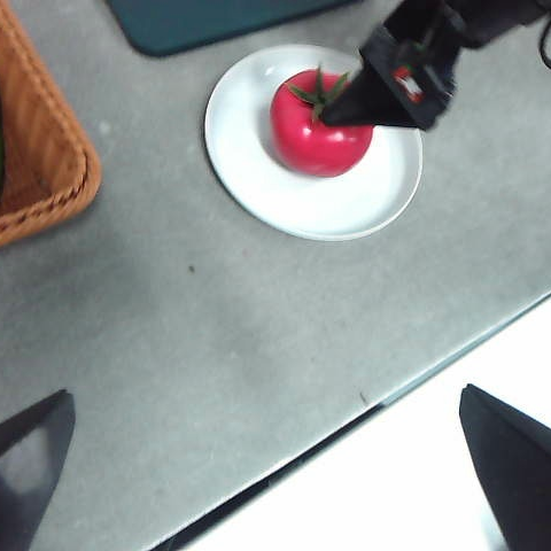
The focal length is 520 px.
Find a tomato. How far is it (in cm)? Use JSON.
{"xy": [312, 148], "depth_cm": 39.7}
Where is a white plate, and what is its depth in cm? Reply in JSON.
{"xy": [350, 206], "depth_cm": 43.5}
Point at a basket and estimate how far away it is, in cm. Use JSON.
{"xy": [52, 163], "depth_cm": 35.6}
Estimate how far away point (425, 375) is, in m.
0.402
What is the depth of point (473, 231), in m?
0.455
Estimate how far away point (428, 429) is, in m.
0.385
